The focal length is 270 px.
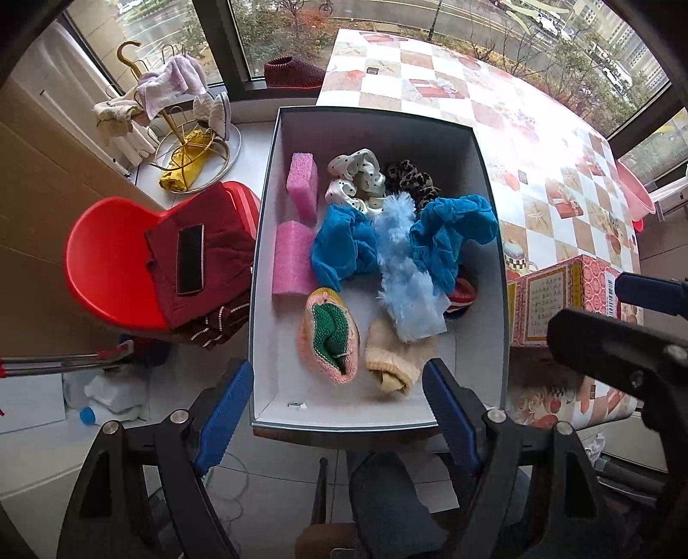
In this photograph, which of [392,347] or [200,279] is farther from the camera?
[200,279]

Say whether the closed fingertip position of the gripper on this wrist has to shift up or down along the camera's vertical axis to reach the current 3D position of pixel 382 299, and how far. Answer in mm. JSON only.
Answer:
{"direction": "up", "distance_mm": 29}

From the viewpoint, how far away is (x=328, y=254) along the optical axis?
239mm

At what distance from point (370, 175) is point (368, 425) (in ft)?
0.748

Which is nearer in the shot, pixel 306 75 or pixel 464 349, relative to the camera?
pixel 464 349

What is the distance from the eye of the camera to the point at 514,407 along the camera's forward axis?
26.1 cm

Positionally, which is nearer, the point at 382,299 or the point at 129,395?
the point at 382,299

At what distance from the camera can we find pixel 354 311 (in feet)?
0.917

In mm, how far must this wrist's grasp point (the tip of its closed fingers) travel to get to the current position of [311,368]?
146

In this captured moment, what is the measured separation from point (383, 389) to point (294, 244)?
155 millimetres

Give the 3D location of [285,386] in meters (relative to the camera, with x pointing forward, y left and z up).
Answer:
(0.265, 0.055, -0.099)

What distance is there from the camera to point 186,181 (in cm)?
84.7

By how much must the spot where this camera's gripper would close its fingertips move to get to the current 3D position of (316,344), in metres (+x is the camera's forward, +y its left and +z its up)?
(0.061, 0.015, -0.003)

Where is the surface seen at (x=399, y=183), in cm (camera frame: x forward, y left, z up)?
(26.3, -6.7, 11.9)

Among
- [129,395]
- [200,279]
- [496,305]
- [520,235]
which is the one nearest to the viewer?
[496,305]

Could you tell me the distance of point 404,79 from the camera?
33.7 centimetres

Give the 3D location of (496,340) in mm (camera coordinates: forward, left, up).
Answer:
(200, -139, -41)

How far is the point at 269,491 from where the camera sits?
73.4cm

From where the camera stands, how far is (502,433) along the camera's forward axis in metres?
0.061

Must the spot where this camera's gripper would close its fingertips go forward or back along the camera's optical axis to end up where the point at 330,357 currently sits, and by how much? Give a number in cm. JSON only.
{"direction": "forward", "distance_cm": 6.6}

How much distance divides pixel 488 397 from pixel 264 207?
0.837 ft

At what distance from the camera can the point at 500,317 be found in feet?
0.642

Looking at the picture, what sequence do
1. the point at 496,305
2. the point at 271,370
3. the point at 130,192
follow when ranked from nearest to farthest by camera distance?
1. the point at 496,305
2. the point at 271,370
3. the point at 130,192

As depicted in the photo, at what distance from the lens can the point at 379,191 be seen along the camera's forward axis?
27.2cm

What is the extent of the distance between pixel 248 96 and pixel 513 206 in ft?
3.333

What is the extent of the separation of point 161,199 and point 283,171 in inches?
37.67

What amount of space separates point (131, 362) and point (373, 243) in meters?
0.915
